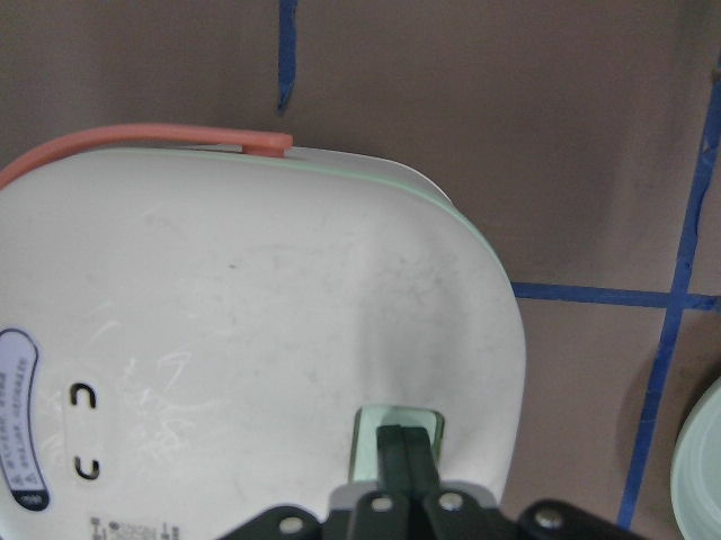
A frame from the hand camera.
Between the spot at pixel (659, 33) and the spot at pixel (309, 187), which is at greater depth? the spot at pixel (659, 33)
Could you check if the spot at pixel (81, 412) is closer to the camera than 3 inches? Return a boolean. false
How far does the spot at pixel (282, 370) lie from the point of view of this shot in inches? 5.8 inches
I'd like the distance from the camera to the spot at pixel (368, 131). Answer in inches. 12.1 inches
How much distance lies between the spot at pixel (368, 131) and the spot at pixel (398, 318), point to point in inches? 7.4 inches
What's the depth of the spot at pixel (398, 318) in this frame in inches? 5.6 inches
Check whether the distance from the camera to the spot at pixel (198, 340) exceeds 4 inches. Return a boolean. true
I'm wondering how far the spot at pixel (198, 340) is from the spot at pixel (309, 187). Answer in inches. 2.1 inches
